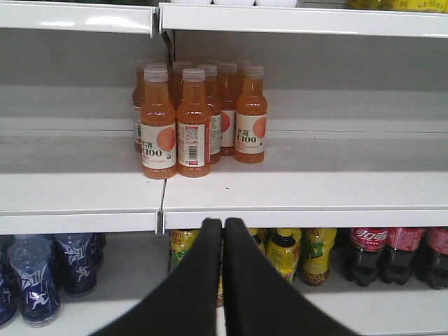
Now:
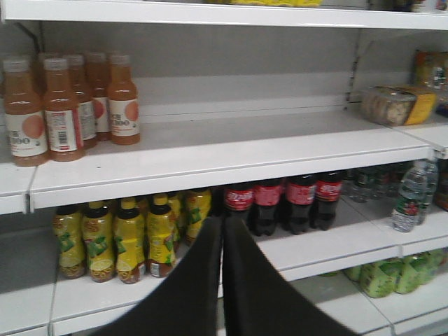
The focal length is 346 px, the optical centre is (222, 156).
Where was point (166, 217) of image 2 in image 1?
[291, 251]
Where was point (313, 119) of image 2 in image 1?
out of view
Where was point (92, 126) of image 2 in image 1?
[218, 140]
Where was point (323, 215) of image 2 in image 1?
out of view
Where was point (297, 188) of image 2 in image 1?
[445, 234]
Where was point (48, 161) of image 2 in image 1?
[175, 175]
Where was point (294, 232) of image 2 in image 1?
[433, 285]
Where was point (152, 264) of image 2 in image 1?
hidden
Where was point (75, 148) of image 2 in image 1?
[203, 164]
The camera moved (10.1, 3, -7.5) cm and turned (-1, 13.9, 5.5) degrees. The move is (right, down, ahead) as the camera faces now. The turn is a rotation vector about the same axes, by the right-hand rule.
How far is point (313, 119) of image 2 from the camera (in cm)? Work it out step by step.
Match in image 1: out of view, so can't triangulate
Estimated depth ~ 102.7 cm
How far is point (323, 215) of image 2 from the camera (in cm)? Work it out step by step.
Match in image 1: out of view, so can't triangulate
Estimated depth ~ 98.5 cm
